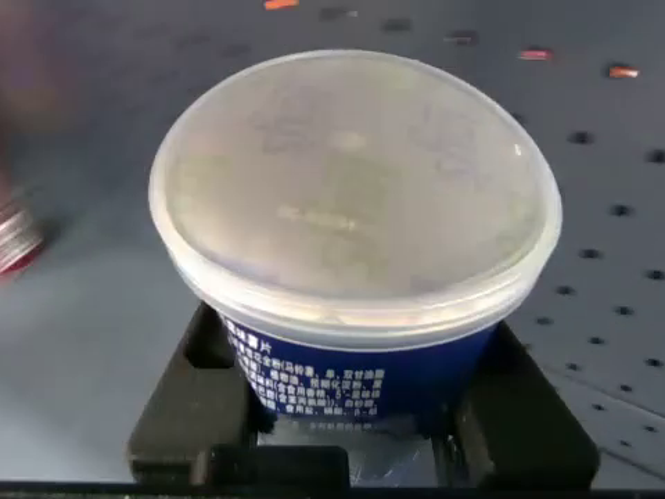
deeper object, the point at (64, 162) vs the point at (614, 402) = point at (64, 162)
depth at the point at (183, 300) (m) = 0.339
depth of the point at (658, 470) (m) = 0.280
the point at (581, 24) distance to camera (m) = 0.175
